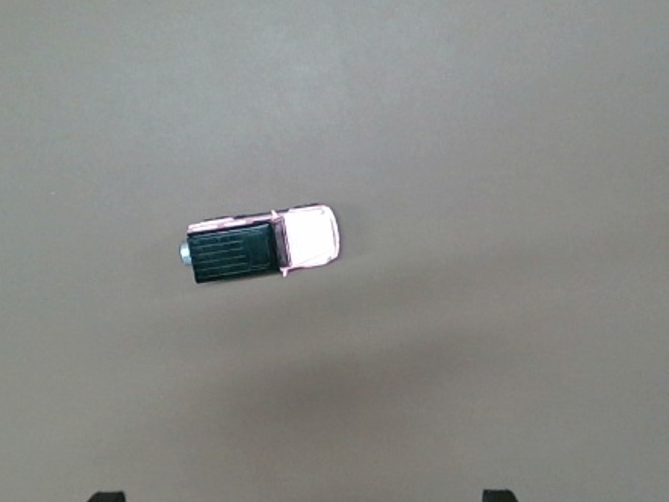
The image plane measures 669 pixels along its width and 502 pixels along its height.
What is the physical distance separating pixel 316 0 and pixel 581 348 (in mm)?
386

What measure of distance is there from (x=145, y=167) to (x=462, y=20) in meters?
0.29

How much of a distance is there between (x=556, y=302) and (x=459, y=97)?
0.667 feet

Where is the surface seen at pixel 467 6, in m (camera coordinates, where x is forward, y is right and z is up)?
(0.505, 0.110, 0.202)

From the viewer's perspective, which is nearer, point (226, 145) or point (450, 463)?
point (226, 145)

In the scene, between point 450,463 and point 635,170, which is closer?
point 635,170

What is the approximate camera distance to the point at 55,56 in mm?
509

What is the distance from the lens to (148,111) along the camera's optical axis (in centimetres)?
51.6

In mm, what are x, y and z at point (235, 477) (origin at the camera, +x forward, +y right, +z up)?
(567, -94, -217)

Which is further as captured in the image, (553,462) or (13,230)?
(553,462)

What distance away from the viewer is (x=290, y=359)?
55.0 centimetres

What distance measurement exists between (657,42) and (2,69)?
0.55 meters

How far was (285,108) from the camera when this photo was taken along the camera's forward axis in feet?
1.70

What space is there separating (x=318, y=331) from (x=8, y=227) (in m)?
0.29

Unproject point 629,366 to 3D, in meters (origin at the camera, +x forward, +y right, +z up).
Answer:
(0.553, 0.276, -0.108)

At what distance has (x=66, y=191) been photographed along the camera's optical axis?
526mm

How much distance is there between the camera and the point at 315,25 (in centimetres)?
50.7

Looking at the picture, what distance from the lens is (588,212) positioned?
0.53 meters

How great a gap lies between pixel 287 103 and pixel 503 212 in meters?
0.21

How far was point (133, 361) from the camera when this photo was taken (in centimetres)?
54.9

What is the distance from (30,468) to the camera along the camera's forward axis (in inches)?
22.20
